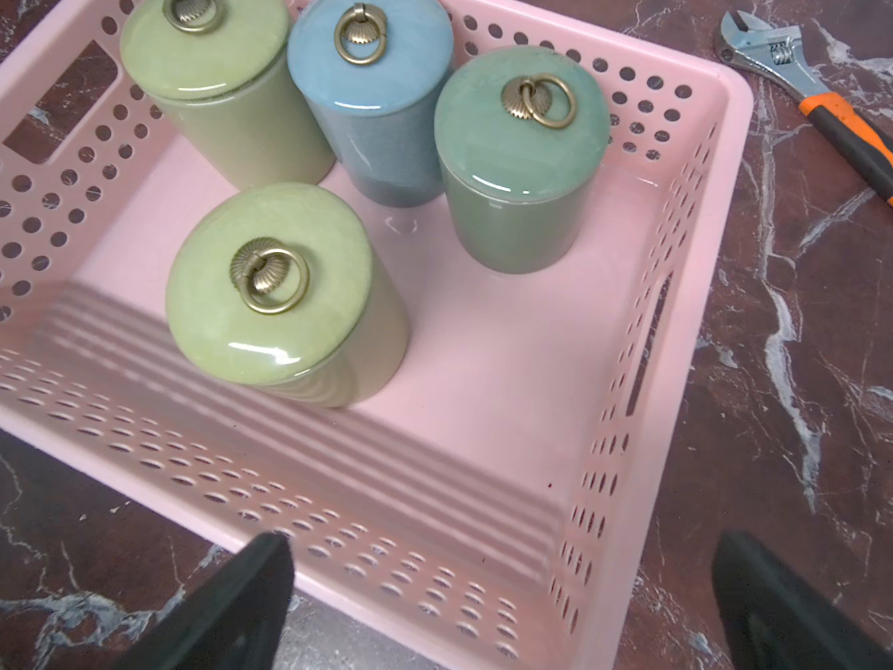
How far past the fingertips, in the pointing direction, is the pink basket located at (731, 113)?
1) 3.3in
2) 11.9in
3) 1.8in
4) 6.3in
4
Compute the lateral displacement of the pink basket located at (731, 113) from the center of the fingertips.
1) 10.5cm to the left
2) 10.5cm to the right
2
